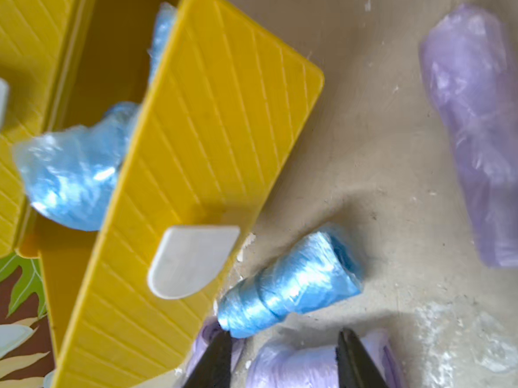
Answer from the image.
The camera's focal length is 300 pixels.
Q1. State the lateral offset of the blue roll located at [314, 278] with respect to the gripper tips. Measure in metres. Digits only. Count right as positive.
A1. +0.018

Q2. How far does the hand have to reach forward to get level with the blue roll located at [314, 278] in metres? Digits only.
A2. 0.071

